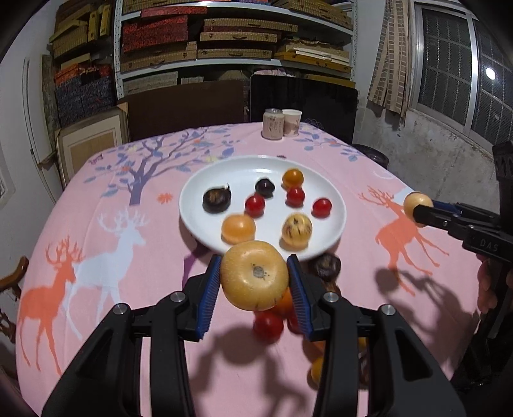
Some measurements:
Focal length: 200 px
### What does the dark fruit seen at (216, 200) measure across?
44 mm

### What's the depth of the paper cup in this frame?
562 mm

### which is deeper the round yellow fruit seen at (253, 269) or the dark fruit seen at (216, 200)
The dark fruit

